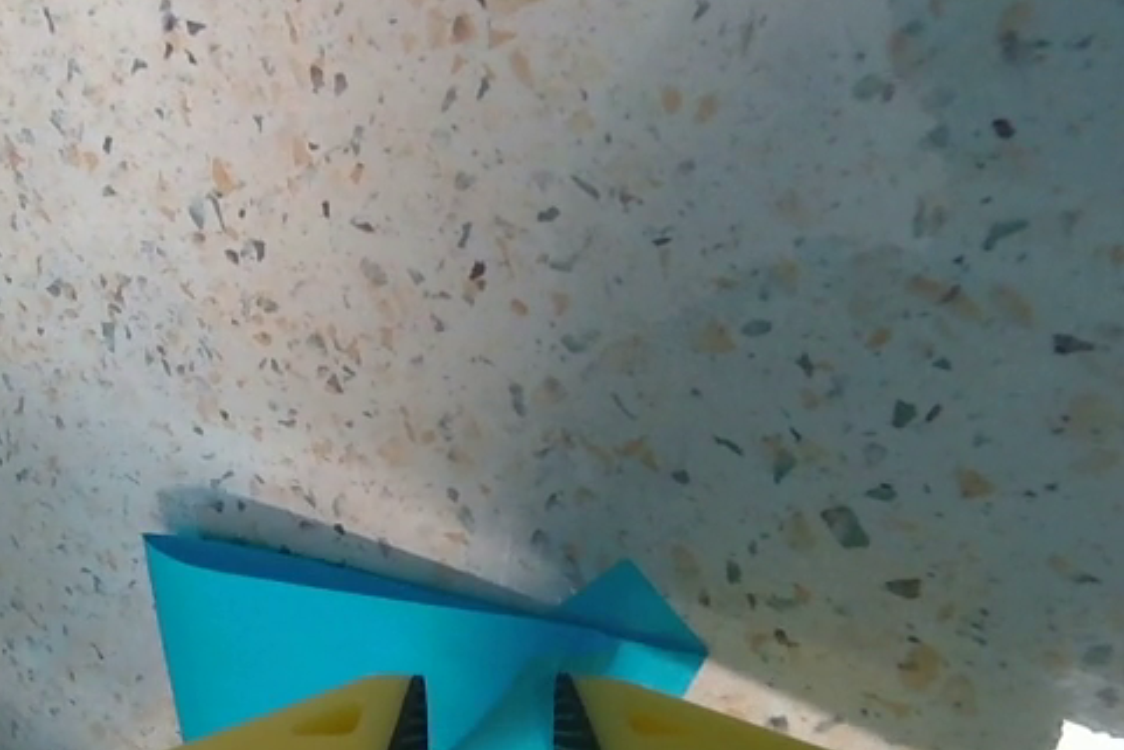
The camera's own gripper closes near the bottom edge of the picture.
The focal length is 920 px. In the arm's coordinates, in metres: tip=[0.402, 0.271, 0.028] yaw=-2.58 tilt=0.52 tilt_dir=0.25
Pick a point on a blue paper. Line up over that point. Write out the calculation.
Blue paper: at (265, 629)
Spot straight below the gripper: (557, 639)
Offset right in the image ≈ -0.044 m
Offset up in the image ≈ -0.010 m
Image right, in the arm's axes = (cos(yaw), sin(yaw)) = (cos(-2.58), sin(-2.58)) = (-0.846, -0.533)
Image up, in the arm's axes = (-sin(yaw), cos(yaw)) = (0.533, -0.846)
Move = offset right * image right + offset up * image up = -0.044 * (-0.846, -0.533) + (-0.010) * (0.533, -0.846) = (0.032, 0.032) m
Target = tip + move = (0.402, 0.271) + (0.032, 0.032) = (0.434, 0.303) m
Length of the move = sqrt(0.032^2 + 0.032^2) = 0.045 m
Already lined up (within 0.02 m)? 0.045 >= 0.02, so no
